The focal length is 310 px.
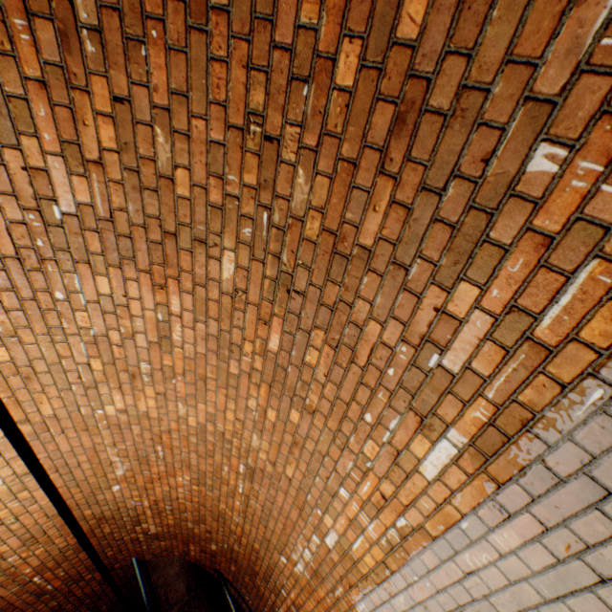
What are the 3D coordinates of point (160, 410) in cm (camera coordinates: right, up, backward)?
(-136, -97, -285)

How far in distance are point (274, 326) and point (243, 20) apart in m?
1.44

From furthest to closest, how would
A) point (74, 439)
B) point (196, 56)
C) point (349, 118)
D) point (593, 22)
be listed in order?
point (74, 439)
point (196, 56)
point (349, 118)
point (593, 22)

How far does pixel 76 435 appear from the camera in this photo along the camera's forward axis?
9.58 ft

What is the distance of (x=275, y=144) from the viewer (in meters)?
1.38

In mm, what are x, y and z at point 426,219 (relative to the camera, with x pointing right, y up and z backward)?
(458, 330, -1167)

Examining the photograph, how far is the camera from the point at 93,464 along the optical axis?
3.27 m

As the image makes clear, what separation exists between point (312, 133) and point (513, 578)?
2.10 m

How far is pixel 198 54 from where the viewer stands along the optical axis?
4.22 feet

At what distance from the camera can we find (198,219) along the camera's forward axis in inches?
67.4

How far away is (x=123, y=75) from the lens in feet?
4.49

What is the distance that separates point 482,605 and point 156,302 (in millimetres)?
2484

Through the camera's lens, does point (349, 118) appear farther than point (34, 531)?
No

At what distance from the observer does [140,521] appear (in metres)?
4.34

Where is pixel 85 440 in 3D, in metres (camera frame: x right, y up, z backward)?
(-2.16, -1.32, -3.00)

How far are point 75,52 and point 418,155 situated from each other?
153 centimetres

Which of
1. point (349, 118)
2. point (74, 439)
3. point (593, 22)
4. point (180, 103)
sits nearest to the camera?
point (593, 22)

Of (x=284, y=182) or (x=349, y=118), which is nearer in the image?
(x=349, y=118)

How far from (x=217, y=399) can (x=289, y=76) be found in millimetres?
2290

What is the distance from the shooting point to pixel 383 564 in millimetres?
2037

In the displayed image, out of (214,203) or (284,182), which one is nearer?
(284,182)

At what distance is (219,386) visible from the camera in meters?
2.49

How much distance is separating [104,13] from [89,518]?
5.10m
